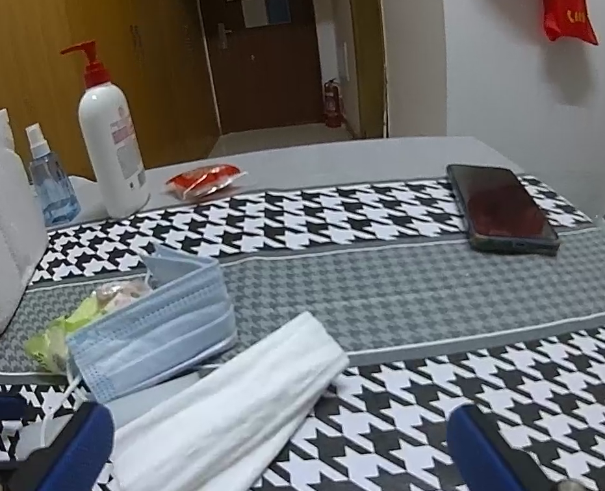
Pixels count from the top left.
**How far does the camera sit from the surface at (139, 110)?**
1819 mm

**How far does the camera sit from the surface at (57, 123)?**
1288 mm

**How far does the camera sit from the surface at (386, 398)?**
179 mm

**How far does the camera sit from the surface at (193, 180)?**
411 mm

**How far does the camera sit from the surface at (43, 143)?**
391 mm

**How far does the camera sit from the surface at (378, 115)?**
2753 mm

